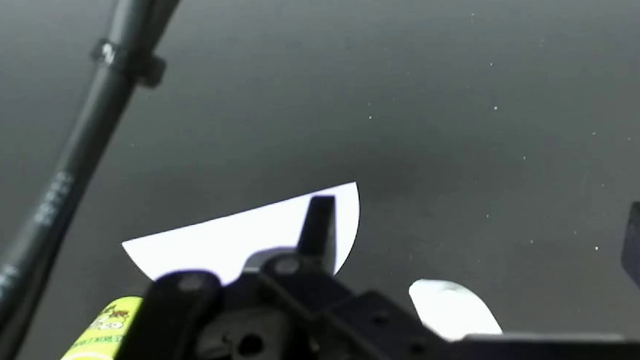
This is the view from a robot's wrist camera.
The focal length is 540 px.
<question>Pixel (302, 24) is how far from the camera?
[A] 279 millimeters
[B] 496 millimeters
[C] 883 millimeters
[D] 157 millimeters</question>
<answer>B</answer>
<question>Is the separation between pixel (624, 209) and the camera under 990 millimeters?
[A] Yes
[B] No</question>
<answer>A</answer>
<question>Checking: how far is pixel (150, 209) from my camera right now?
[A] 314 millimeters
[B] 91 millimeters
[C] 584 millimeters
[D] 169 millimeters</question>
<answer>C</answer>
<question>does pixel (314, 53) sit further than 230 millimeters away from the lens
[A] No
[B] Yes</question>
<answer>B</answer>
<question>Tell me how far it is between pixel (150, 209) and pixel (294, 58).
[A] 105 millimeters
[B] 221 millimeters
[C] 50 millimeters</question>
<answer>B</answer>
